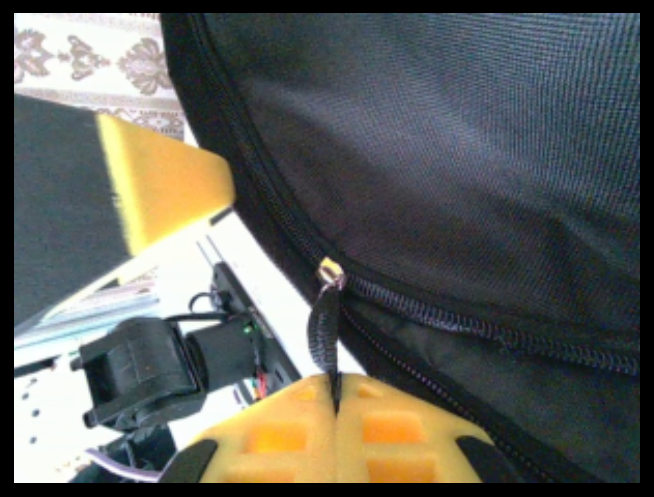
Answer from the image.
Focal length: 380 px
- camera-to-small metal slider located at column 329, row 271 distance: 0.126 m
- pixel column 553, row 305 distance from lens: 0.101 m
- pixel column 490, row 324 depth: 0.108 m
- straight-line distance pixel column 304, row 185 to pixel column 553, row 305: 0.090 m
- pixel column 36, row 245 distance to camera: 0.087 m
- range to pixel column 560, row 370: 0.099 m
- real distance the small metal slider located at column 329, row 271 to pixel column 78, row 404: 0.279 m
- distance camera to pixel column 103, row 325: 0.668 m
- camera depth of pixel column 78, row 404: 0.292 m
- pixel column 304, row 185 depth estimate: 0.144 m
